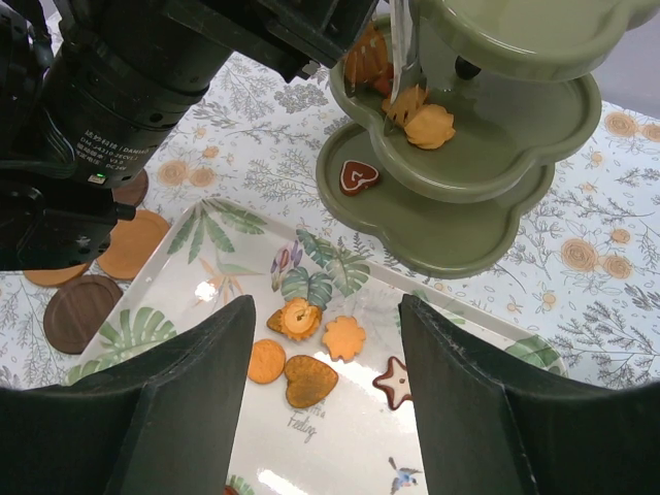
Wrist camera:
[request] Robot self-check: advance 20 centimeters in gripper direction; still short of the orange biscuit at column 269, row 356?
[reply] No.
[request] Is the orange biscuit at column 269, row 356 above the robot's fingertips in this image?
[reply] No.
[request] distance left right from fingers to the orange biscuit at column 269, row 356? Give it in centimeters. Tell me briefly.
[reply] It's 6.0 centimeters left.
